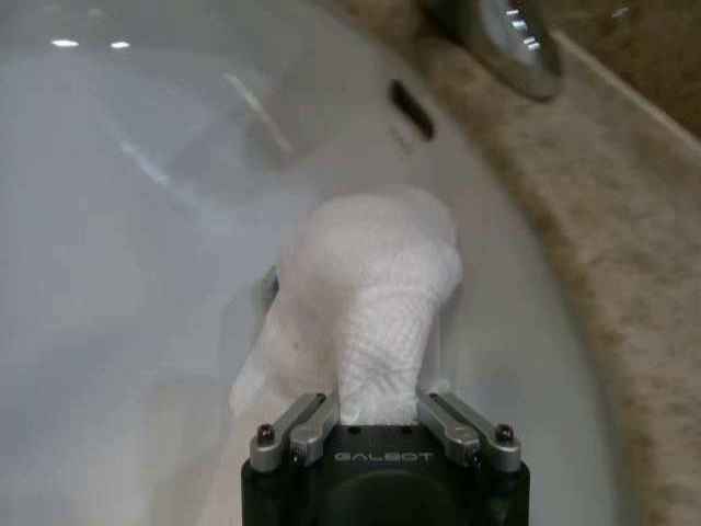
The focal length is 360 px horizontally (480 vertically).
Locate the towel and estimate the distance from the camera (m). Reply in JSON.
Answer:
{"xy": [367, 289], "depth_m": 0.170}

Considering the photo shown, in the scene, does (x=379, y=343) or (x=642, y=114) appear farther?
(x=642, y=114)

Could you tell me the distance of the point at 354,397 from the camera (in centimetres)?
15.3

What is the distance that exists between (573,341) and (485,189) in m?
0.075

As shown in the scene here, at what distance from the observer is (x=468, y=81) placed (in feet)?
0.738

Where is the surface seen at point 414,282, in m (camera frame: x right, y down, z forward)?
(0.029, 0.005, 0.174)

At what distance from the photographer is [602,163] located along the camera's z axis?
0.202 metres

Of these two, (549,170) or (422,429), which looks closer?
(422,429)

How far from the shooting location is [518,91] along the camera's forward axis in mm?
219

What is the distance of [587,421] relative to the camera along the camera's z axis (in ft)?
0.475

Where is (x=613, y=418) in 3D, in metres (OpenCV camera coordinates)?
(0.103, 0.045, 0.141)

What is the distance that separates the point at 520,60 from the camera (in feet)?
0.688

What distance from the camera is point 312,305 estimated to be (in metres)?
0.193

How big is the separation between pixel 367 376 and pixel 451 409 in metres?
0.037

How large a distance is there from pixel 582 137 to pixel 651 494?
148 millimetres

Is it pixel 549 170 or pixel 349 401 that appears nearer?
pixel 349 401

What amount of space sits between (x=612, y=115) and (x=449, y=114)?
0.342 ft

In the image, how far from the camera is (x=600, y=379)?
5.76 inches
